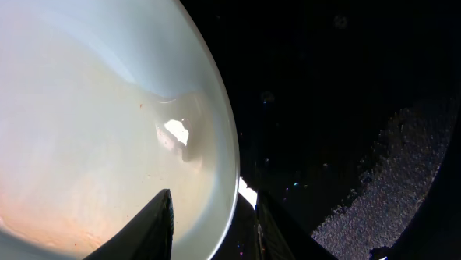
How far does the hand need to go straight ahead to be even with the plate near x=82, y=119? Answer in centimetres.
3.1 centimetres.
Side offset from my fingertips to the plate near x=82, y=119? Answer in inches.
Left: 2.3 inches.
